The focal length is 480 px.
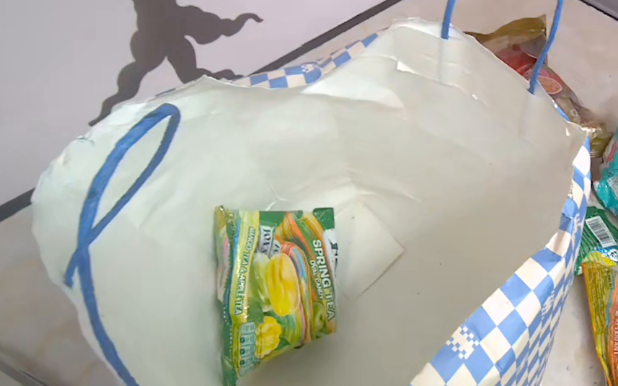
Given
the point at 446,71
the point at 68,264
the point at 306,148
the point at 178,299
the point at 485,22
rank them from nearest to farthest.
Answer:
1. the point at 68,264
2. the point at 446,71
3. the point at 178,299
4. the point at 306,148
5. the point at 485,22

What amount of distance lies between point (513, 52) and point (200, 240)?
420mm

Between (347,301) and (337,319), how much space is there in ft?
0.065

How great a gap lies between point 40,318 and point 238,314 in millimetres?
263

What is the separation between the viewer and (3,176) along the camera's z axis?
70.8 centimetres

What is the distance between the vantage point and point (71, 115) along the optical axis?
704 millimetres

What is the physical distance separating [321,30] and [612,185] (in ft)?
1.703

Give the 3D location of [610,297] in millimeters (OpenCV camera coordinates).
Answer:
(284, 96, 412)

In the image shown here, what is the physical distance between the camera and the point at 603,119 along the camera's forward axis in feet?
1.844

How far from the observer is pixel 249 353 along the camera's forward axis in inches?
17.12

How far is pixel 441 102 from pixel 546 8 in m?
0.494

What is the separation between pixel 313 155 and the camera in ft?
1.553

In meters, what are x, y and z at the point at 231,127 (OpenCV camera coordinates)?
(-0.054, -0.048, 0.394)

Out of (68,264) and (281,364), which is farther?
(281,364)

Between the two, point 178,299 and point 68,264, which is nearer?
point 68,264

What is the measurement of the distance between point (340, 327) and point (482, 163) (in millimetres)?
222

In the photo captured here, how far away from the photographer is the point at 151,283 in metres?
0.389

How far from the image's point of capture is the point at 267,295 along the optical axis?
0.444 m

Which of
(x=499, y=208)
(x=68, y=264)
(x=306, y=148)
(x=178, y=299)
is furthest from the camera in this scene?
(x=306, y=148)

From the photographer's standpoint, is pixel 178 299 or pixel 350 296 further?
pixel 350 296

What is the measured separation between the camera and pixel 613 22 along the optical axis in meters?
0.657

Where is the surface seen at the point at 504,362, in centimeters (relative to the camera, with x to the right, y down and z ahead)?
(9.0, 7.4, 21.3)

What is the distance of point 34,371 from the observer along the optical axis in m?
0.560
